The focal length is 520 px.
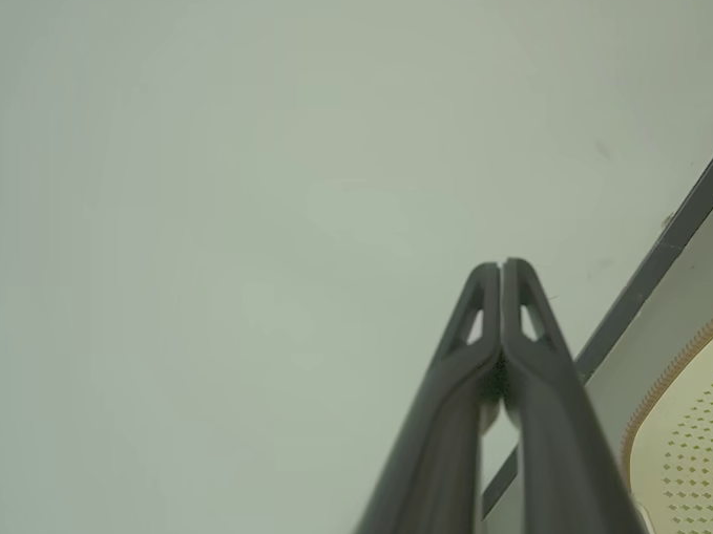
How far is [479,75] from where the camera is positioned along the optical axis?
0.537m

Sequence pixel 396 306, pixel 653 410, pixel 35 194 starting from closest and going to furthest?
pixel 653 410, pixel 35 194, pixel 396 306

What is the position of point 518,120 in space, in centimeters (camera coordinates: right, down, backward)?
(18.5, -17.1, -56.7)

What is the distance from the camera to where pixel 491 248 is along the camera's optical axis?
0.696 meters

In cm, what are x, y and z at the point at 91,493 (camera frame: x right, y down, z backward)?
(-50.8, 44.4, -113.4)

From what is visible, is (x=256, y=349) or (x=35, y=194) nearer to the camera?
(x=35, y=194)

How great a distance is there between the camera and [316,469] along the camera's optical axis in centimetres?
98.0

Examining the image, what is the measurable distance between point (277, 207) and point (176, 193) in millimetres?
113

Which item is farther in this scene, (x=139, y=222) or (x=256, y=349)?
(x=256, y=349)

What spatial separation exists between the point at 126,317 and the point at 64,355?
134 millimetres

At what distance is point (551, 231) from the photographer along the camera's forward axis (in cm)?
67.0

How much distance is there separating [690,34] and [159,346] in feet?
2.709

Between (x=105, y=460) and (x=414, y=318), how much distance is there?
0.671 m

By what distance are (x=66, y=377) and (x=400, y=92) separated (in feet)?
2.245

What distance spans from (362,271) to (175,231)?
0.782 feet

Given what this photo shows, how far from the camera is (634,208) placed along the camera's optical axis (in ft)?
2.070

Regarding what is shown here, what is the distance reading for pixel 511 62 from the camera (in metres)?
0.524

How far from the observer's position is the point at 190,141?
24.05 inches

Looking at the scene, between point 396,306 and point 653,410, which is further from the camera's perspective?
point 396,306

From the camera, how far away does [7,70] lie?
1.826 feet

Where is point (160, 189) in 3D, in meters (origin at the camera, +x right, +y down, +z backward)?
(-0.219, -0.090, -0.652)

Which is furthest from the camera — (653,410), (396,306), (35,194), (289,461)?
(289,461)

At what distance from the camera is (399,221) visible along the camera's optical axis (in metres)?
0.683
